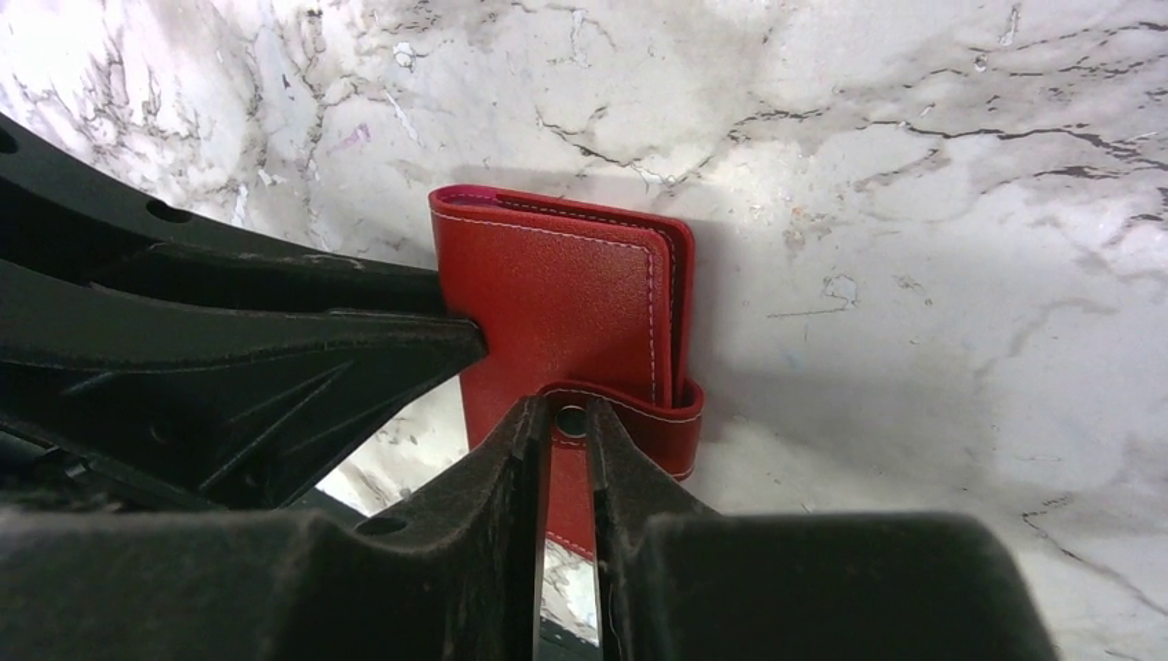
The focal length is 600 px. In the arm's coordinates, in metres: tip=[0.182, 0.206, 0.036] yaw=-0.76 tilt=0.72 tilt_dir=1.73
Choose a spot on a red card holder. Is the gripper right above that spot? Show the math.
Red card holder: at (565, 274)
Where the gripper would land: (577, 401)
Gap right in the picture: about -0.006 m
Gap up in the picture: about 0.031 m
Picture right, in the arm's axes = (cos(yaw), sin(yaw)) = (cos(-0.76), sin(-0.76)) = (0.725, -0.689)
Picture up, in the arm's axes = (-sin(yaw), cos(yaw)) = (0.689, 0.725)
Move = gap right * picture right + gap up * picture up = -0.006 * (0.725, -0.689) + 0.031 * (0.689, 0.725) = (0.017, 0.027) m
Target = tip + move = (0.182, 0.206) + (0.017, 0.027) = (0.199, 0.233) m
Length of the move = sqrt(0.017^2 + 0.027^2) = 0.032 m
Lined up (within 0.02 m)? 0.032 >= 0.02, so no
